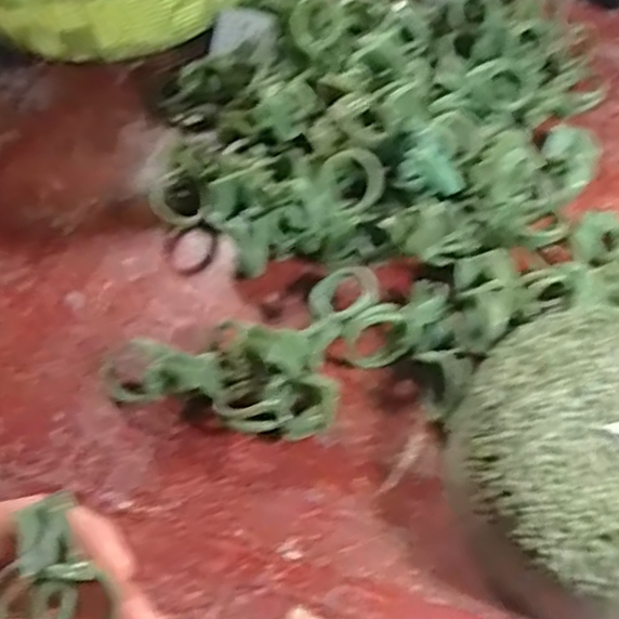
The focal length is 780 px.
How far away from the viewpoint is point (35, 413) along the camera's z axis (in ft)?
1.066

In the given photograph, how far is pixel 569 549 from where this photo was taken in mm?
242

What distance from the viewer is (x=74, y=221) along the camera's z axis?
0.369 metres

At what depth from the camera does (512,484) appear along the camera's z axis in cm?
25.2

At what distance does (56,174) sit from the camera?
38.1 cm

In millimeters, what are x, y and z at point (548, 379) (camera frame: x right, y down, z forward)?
(84, 24, 267)

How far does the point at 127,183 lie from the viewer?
37.5 cm

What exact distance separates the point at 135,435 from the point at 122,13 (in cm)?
18.1

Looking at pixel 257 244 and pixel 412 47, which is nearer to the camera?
pixel 257 244

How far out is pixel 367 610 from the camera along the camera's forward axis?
11.04 inches

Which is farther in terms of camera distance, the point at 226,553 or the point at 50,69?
the point at 50,69

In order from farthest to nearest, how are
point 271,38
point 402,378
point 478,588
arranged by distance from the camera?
point 271,38
point 402,378
point 478,588

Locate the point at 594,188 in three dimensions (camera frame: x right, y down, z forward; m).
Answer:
(0.136, -0.057, 0.354)

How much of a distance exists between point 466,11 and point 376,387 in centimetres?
20.8

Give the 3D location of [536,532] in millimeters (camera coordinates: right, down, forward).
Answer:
(72, 70, 246)

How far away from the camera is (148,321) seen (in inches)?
13.37

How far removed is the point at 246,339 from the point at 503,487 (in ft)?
0.357

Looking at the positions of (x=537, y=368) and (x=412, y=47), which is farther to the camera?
(x=412, y=47)

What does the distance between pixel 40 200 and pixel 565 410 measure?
253 mm

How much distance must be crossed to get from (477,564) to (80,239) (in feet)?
0.715

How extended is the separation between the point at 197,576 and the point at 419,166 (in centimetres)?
17.8

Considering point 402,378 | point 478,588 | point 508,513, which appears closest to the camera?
point 508,513

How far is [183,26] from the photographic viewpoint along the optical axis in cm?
38.1
